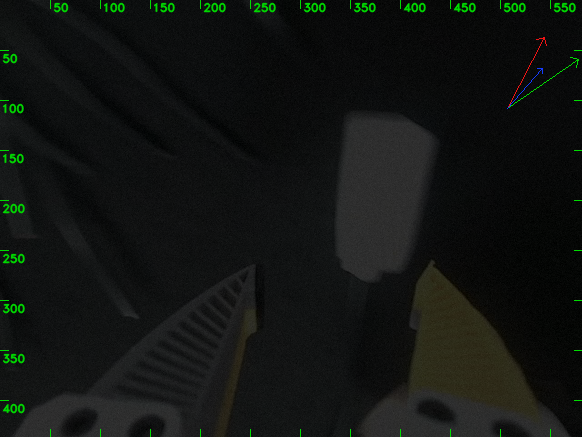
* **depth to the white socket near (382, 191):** 16.2 cm
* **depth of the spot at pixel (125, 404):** 7.3 cm
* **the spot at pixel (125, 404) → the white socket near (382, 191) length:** 11.9 cm
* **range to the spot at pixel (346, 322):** 18.2 cm
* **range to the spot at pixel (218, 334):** 10.0 cm
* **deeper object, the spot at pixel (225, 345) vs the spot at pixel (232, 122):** the spot at pixel (232, 122)
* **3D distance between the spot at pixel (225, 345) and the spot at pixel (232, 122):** 9.2 cm
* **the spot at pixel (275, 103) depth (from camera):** 15.7 cm
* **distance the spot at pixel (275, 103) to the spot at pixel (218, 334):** 9.2 cm
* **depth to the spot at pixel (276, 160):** 16.4 cm
